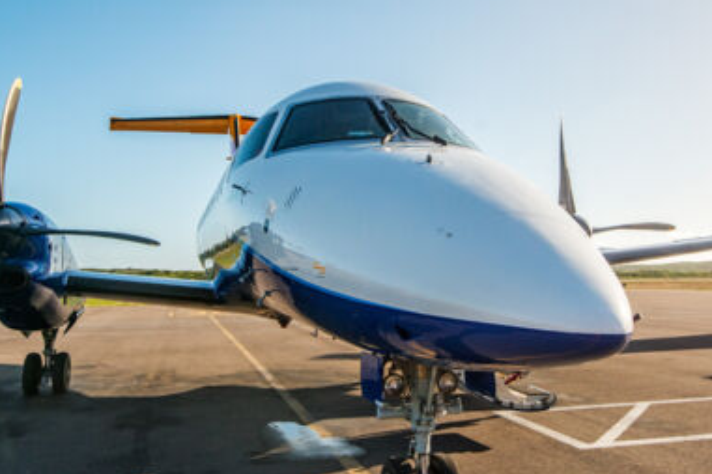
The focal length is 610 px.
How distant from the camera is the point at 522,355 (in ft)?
8.90

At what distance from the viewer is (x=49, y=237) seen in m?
8.47

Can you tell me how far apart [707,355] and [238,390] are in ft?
31.7

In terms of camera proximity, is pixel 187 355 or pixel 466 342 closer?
pixel 466 342

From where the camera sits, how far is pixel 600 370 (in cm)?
1081

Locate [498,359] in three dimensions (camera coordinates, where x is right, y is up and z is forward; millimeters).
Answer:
(653, -562, 2792)

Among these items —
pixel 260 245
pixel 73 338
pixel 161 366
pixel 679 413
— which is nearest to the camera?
pixel 260 245

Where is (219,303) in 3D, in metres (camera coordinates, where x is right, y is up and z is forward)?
(-1.53, -0.75, 6.87)

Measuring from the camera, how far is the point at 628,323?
2.82 m

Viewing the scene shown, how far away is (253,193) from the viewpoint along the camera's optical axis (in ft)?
16.3

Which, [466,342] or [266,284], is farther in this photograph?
[266,284]

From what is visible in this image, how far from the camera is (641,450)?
5.66m

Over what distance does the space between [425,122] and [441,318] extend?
235cm

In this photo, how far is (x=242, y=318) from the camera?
28.9 metres

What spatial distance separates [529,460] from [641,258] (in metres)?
6.68

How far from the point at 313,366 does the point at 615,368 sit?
5644 mm

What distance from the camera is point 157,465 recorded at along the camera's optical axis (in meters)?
5.54

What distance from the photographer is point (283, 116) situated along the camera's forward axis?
535 cm

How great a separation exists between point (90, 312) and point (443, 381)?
35.7 m

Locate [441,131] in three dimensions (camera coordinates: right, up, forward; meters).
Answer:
(0.67, 0.82, 4.74)

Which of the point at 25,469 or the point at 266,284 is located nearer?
the point at 266,284

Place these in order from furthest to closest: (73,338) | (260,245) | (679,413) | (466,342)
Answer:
(73,338)
(679,413)
(260,245)
(466,342)

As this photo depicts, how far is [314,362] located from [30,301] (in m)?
5.96
